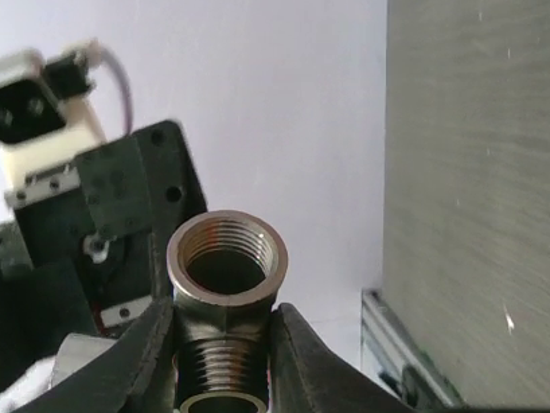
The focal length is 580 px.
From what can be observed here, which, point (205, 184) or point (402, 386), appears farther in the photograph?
point (205, 184)

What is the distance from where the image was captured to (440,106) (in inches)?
21.13

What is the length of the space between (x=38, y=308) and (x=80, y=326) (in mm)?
25

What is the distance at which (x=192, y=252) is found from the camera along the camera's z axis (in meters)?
0.136

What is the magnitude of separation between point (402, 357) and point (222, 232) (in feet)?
1.887

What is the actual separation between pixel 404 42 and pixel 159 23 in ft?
1.025

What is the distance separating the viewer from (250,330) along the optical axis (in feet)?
0.422

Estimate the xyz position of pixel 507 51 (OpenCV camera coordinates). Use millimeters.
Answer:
(156, -104, 411)

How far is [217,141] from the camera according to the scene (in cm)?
78.3

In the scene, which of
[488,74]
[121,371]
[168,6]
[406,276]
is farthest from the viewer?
[168,6]

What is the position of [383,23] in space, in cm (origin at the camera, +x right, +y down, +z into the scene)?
(12.3, -20.8, 68.9)

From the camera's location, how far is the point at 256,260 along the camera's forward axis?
0.139 meters

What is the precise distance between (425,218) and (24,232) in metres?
0.393

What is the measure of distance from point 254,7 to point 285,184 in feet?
0.763

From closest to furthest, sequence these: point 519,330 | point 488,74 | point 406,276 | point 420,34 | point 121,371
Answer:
point 121,371
point 519,330
point 488,74
point 420,34
point 406,276

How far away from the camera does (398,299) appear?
684mm

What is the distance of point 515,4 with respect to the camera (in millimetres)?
398

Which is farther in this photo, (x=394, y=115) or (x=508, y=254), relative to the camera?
(x=394, y=115)

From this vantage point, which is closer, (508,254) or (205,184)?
(508,254)

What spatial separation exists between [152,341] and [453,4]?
46.0 centimetres

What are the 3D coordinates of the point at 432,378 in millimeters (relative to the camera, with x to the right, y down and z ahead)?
(155, 171, 579)

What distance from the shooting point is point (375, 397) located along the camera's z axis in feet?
0.280

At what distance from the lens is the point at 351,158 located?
0.808 m
